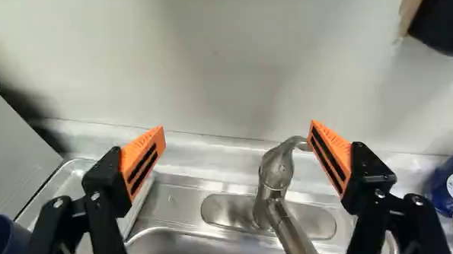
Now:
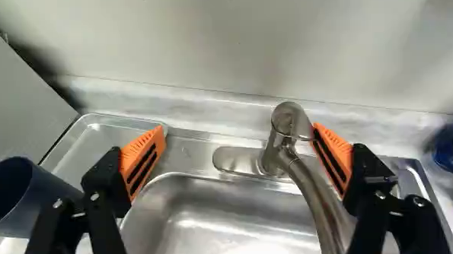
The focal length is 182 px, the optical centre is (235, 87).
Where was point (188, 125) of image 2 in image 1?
[177, 170]
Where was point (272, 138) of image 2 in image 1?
[261, 190]
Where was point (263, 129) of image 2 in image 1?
[254, 174]
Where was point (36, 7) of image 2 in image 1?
[32, 57]
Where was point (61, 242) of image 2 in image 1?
on the gripper
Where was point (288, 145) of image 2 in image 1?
[277, 199]
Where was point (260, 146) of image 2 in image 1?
[252, 193]
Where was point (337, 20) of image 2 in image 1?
[316, 72]
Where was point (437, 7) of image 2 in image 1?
[407, 60]
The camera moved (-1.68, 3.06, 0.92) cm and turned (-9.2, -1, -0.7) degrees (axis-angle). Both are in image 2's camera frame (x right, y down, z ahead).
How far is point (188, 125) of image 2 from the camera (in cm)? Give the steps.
In image 1: (177, 170)
Lens distortion: small
With the camera's turn undone = (177, 170) rotated by (9.2, 1, 0.7) degrees = (183, 136)
Disparity in y = 136 − 125 = 11 px
Pixels from centre = 136 − 87 = 49 px
Depth = (focal length × move down − pixels from centre × move ahead) ÷ disparity = (182 × 3.06 − 49 × 0.92) ÷ 11 = (556.92 − 45.08) ÷ 11 = 511.84 ÷ 11 = 46.5 cm
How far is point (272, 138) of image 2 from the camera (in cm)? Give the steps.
In image 1: (261, 190)
Lens distortion: small
With the camera's turn undone = (261, 190) rotated by (9.2, 1, 0.7) degrees = (261, 155)
Disparity in y = 155 − 138 = 17 px
Pixels from centre = 155 − 87 = 68 px
Depth = (focal length × move down − pixels from centre × move ahead) ÷ disparity = (182 × 3.06 − 68 × 0.92) ÷ 17 = (556.92 − 62.56) ÷ 17 = 494.36 ÷ 17 = 29.1 cm
